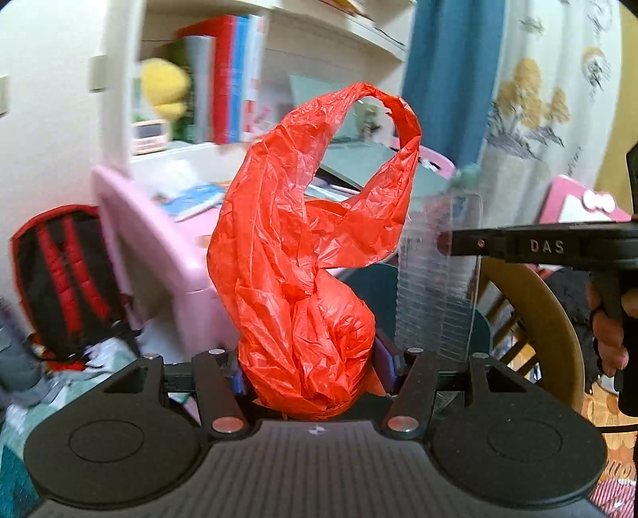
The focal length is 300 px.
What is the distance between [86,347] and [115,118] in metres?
0.523

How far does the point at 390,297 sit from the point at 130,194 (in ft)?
1.406

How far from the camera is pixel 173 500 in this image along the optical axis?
0.036 m

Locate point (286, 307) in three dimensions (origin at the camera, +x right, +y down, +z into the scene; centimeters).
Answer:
(-1.2, 1.6, 11.3)

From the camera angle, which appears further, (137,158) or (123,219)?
(123,219)

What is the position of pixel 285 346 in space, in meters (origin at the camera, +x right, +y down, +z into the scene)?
(-0.011, 0.030, 0.106)

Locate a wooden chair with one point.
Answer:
(550, 319)

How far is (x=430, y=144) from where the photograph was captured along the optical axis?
3.724ft

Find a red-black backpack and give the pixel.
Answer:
(59, 279)

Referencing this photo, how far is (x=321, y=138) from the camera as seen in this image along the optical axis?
13.4cm

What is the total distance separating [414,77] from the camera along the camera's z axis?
1.035 metres

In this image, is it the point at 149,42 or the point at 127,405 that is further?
the point at 149,42

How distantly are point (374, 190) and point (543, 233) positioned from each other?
0.128 meters

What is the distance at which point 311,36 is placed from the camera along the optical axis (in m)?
0.798

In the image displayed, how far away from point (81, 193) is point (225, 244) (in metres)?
0.676

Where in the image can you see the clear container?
[435,279]

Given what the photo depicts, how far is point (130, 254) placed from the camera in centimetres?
64.1

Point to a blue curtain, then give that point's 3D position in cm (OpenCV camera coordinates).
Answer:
(451,72), at (54.3, -77.9, 93.9)

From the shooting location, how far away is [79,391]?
483 millimetres

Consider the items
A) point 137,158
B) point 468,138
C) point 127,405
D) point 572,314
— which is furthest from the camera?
point 468,138

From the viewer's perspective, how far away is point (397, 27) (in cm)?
95.1

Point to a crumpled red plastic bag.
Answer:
(310,255)
